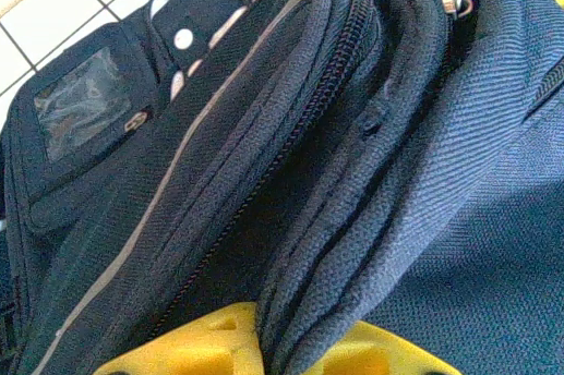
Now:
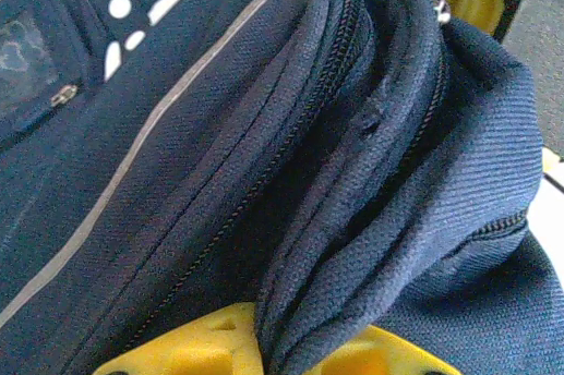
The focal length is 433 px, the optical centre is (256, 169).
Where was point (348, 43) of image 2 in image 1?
moved
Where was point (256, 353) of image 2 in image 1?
on the gripper
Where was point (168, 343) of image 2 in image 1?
on the gripper
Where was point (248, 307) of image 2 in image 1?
on the gripper
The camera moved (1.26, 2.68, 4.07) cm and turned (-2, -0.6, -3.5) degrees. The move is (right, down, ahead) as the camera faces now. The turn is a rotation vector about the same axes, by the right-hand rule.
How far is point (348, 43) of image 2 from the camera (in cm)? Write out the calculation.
Same point in image 1: it moved, so can't triangulate
Estimated depth: about 8.4 cm
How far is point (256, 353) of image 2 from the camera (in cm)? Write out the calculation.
Same point in image 1: it moves with the camera, so can't triangulate
Estimated depth: about 6.9 cm
